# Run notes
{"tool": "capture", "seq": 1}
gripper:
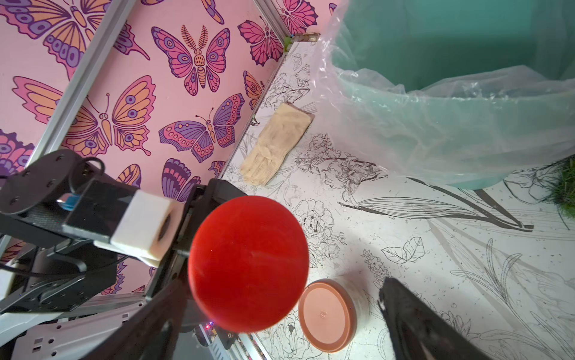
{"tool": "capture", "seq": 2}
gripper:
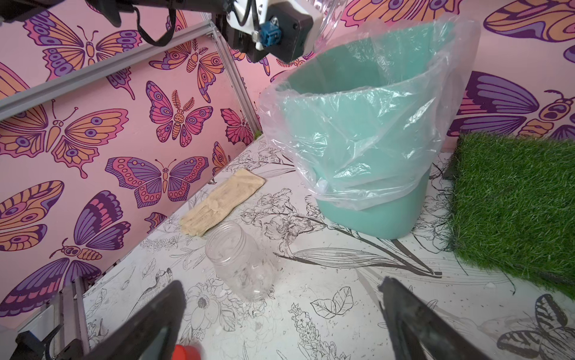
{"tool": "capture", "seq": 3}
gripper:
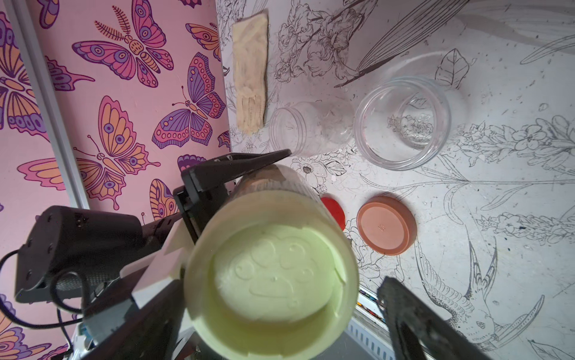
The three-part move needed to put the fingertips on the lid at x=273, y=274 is 0.5 cm left, 1.2 cm up and 0.0 cm back.
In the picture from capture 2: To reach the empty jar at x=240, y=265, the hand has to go left.
